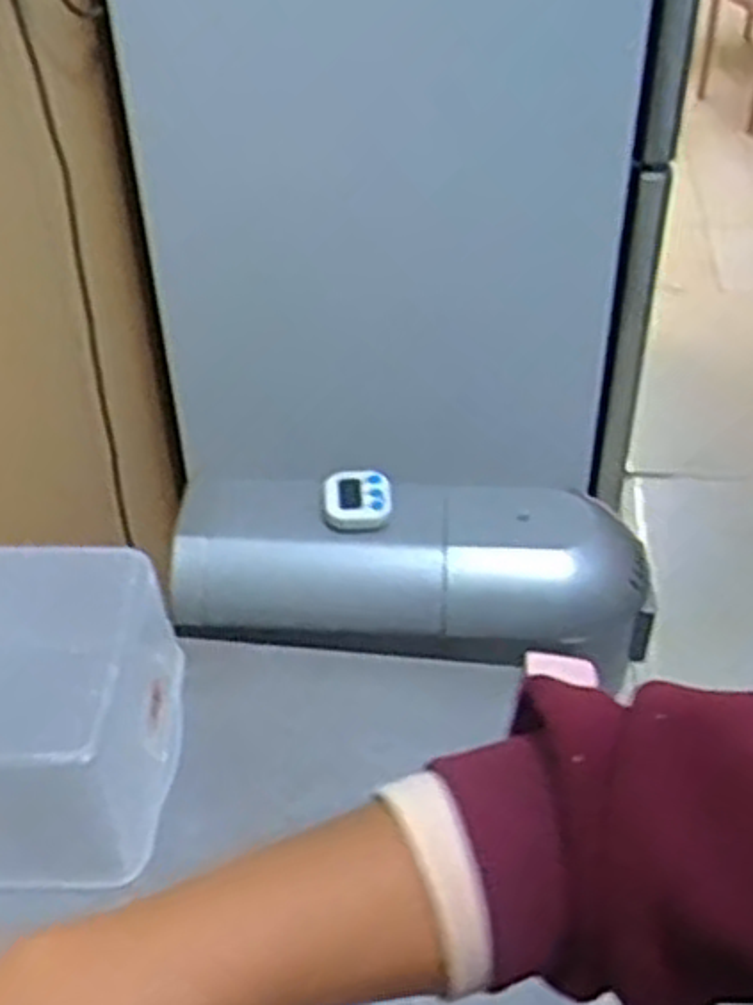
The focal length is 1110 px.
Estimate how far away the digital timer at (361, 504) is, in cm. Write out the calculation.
Opposite edges: (322, 501), (393, 501)
Physical span ≈ 6.7 cm
Span in the image = 393 - 322 = 71 px
Distance = focal length × physical span / span in the image = 1110 × 6.7 / 71 = 104.7 cm
